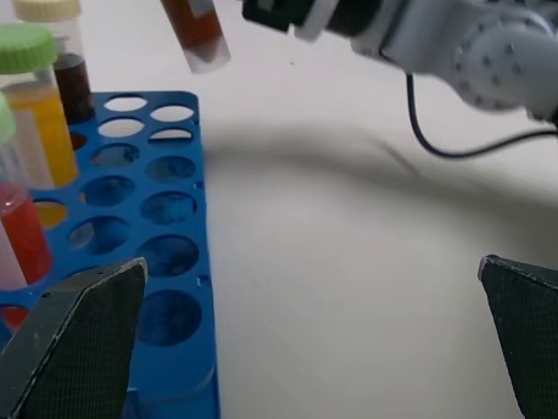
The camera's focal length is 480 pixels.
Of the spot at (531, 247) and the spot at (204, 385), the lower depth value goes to the spot at (204, 385).
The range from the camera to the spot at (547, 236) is 30.1 cm.
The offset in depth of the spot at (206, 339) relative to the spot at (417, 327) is -6.4 cm.
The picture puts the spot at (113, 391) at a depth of 8.0 cm.
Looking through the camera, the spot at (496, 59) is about 27.1 cm away.
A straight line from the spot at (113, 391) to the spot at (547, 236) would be 29.5 cm long.
